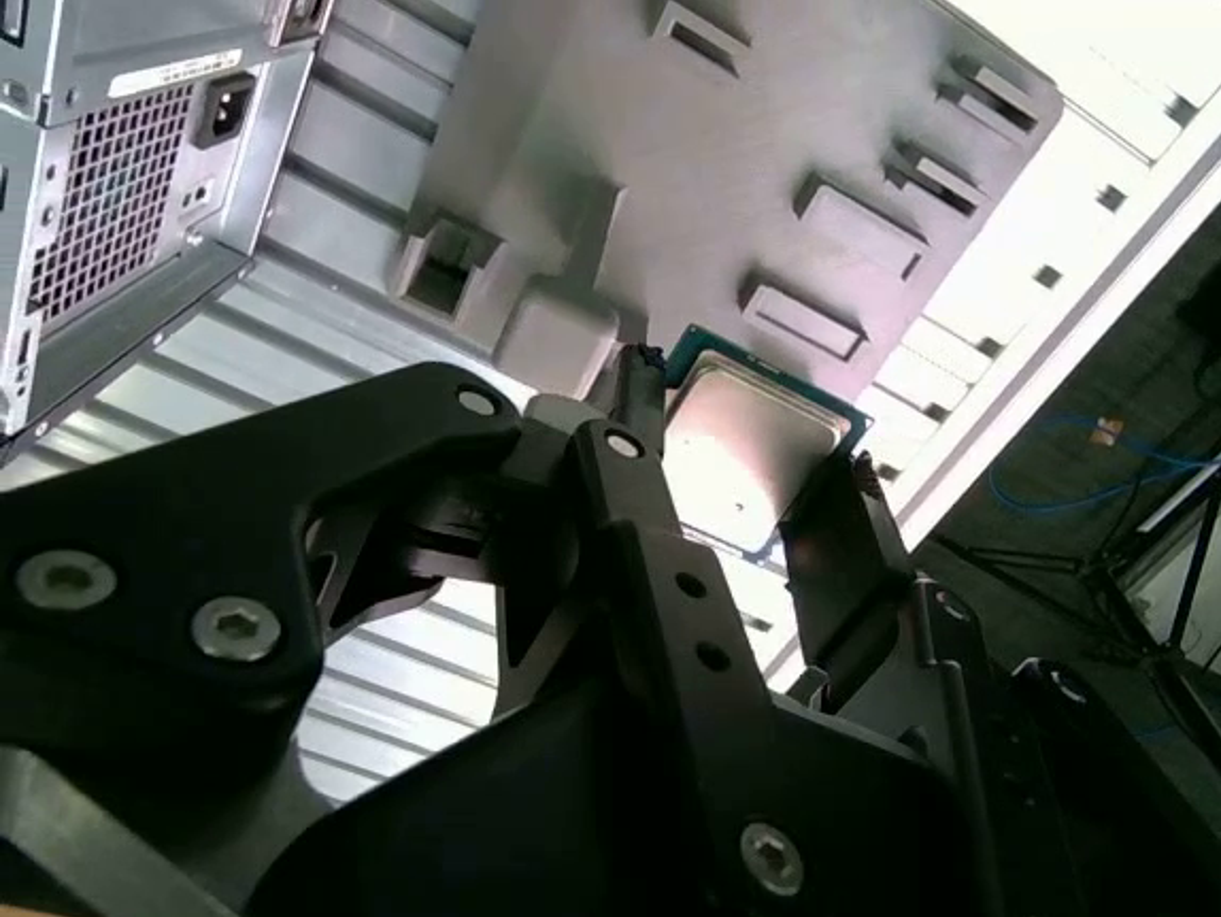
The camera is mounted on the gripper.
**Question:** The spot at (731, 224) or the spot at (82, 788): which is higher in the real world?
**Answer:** spot at (82, 788)

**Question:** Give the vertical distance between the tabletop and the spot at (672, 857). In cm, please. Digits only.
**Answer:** 32.4

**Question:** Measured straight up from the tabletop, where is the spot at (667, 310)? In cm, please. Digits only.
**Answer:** 0.0

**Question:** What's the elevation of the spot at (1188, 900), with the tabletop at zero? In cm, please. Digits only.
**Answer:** 30.9

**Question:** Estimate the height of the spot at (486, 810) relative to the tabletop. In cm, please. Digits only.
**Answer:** 32.2

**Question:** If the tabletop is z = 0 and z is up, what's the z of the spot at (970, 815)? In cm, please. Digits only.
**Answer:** 31.2

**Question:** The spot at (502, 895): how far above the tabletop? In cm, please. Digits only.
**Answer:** 32.9

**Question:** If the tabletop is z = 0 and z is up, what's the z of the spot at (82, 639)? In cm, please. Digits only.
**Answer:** 32.0

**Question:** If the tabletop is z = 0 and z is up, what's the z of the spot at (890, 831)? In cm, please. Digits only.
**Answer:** 31.4

